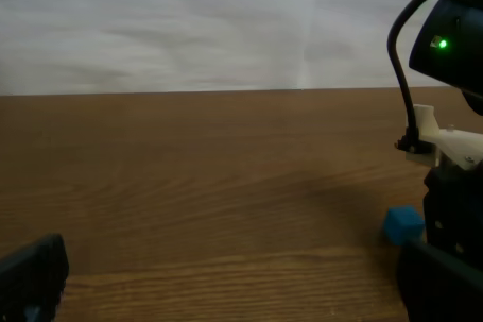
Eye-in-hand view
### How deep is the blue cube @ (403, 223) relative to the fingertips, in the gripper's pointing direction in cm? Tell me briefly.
Estimated 19.7 cm.

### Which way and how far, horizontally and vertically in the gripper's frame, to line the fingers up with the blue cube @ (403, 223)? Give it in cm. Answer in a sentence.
The in-plane displacement from the gripper axis to the blue cube @ (403, 223) amounts to 15.8 cm to the right and 15.4 cm down.

